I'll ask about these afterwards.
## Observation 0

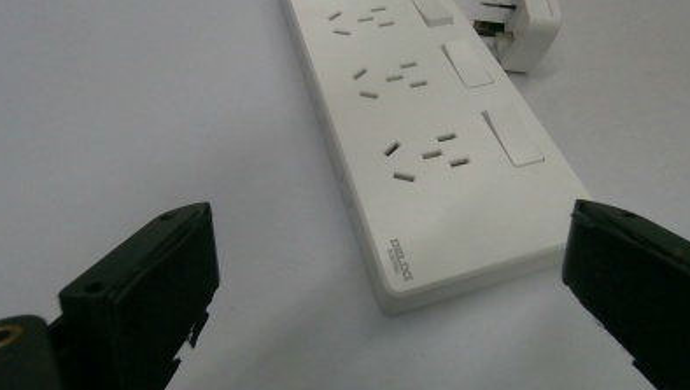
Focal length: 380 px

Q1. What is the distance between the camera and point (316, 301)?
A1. 5.8 inches.

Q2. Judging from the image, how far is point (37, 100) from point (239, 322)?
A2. 6.5 inches.

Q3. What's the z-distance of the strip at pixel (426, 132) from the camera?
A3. 6.1 inches.

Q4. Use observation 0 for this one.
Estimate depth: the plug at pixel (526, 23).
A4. 7.2 inches.

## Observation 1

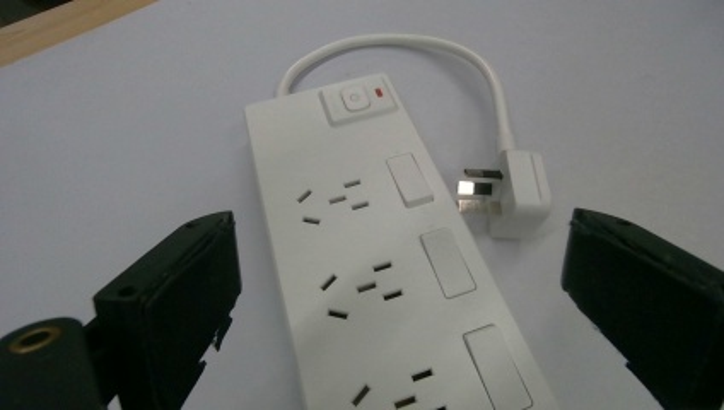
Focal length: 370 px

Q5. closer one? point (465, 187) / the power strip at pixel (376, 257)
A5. The power strip at pixel (376, 257).

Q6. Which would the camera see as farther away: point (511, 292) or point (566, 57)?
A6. Point (566, 57).

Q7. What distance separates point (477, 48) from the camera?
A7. 10.4 inches.

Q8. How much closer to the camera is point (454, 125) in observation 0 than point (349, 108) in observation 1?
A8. 1.7 inches.

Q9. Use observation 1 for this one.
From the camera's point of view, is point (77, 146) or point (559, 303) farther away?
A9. Point (77, 146).

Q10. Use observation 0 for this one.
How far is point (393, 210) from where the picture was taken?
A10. 5.4 inches.

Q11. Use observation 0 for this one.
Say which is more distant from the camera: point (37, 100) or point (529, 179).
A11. Point (37, 100).

